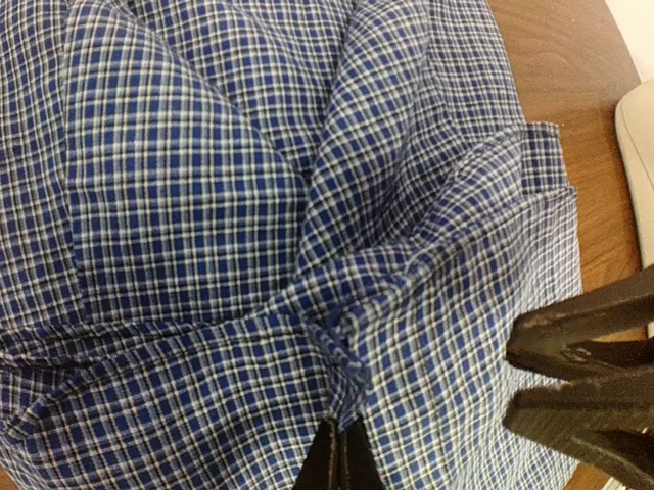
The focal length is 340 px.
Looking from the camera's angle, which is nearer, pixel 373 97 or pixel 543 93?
pixel 373 97

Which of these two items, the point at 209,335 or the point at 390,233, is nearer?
the point at 209,335

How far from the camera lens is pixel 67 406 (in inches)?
2.96

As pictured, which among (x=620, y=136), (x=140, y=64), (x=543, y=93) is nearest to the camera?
(x=140, y=64)

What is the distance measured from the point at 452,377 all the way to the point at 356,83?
4.39 inches

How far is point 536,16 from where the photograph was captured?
225 mm

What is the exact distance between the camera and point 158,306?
10.8 cm

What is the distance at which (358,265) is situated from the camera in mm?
109

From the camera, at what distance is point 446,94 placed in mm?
159

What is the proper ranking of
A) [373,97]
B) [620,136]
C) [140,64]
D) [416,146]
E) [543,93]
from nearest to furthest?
[140,64]
[373,97]
[416,146]
[543,93]
[620,136]

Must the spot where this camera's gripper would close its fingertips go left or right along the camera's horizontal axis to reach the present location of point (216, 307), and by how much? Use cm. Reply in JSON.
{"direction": "left", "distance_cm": 4.3}

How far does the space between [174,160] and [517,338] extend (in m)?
0.11

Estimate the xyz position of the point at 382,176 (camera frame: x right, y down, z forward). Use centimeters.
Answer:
(1.8, -3.0, 12.6)

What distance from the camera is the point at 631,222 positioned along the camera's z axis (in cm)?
26.4

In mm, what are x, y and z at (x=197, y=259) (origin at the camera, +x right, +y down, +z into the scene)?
(-47, 1, 110)

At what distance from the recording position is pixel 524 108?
0.652 ft

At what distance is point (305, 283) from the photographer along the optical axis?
10.6 centimetres

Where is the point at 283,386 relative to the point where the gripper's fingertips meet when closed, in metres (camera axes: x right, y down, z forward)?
(-0.018, -0.010, 0.014)

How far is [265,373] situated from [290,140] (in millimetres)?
84

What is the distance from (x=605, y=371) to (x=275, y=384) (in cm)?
10.2

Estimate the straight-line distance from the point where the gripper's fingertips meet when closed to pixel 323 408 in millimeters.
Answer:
17

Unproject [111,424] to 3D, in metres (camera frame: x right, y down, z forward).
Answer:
(-0.069, 0.052, 0.082)

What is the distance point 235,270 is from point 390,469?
8.6 centimetres

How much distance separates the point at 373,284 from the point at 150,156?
0.08 m

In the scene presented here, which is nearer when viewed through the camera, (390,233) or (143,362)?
(143,362)

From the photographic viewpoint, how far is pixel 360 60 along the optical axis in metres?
0.12

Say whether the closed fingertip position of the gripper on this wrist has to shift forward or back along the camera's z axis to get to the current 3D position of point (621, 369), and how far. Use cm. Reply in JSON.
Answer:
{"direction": "back", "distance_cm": 2.3}
